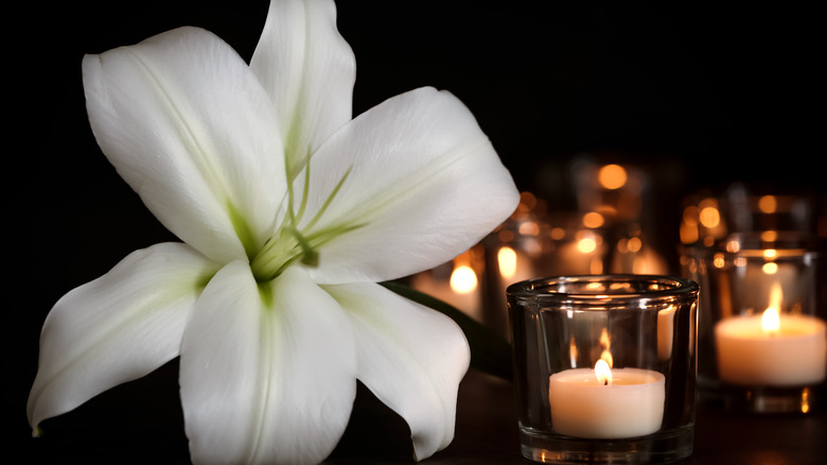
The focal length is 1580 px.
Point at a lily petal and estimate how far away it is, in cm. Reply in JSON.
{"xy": [191, 138], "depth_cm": 48.7}
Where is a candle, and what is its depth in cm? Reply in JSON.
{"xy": [606, 401], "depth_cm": 49.4}
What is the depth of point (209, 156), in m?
0.491
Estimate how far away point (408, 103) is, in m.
0.498
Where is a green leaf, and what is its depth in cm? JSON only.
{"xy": [474, 331], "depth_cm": 55.4}
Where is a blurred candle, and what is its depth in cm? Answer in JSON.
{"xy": [772, 348], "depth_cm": 58.6}
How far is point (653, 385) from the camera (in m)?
0.497
